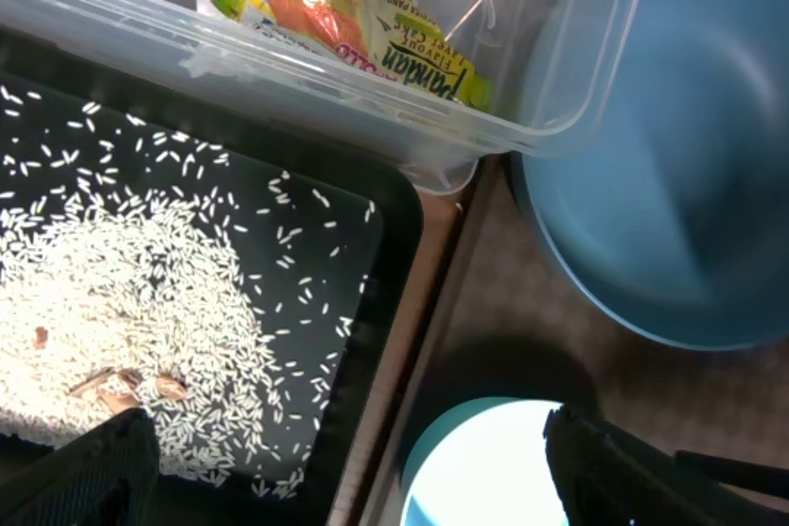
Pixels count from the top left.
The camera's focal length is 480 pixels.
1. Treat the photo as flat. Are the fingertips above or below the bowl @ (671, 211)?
below
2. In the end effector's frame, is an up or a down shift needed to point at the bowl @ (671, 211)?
down
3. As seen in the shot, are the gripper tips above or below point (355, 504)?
above
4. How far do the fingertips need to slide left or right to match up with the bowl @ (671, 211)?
right: 0.187 m
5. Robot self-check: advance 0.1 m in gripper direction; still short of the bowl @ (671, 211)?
yes
